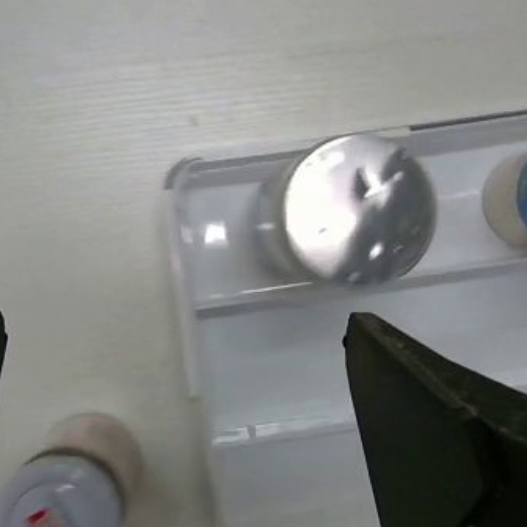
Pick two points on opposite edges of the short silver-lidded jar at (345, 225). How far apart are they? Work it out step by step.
Physical span ~ 5.4 cm
Edge pixels: (345, 135), (345, 283)
Apparent span = 283 - 135 = 148 px
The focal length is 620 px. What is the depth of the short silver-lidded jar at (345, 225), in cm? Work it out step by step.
Distance = focal length * physical span / apparent span = 620 * 5.4 / 148 = 22.6 cm
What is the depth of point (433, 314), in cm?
37.5
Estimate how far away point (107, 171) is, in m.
0.38
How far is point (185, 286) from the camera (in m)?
0.36
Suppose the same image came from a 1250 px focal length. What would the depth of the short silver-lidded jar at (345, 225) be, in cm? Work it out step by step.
Distance = focal length * physical span / apparent span = 1250 * 5.4 / 148 = 45.6 cm
